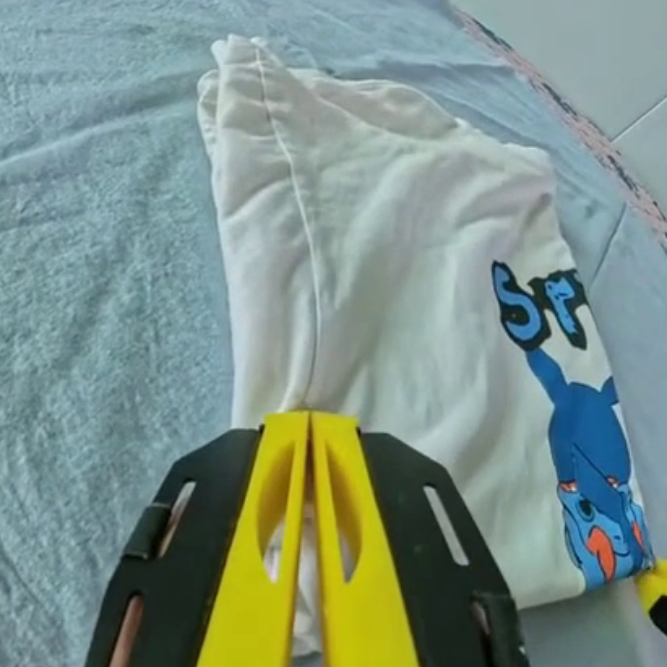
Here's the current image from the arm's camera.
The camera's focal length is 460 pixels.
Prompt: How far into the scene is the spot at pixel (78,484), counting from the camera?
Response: 14.1 cm.

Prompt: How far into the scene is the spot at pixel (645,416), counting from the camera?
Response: 36.4 cm.

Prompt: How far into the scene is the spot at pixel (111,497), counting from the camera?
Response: 14.4 cm.

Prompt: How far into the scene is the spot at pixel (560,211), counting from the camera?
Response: 47.5 cm.

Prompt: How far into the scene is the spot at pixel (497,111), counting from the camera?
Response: 53.8 cm.

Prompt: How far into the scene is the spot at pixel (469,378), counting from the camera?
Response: 25.2 cm.

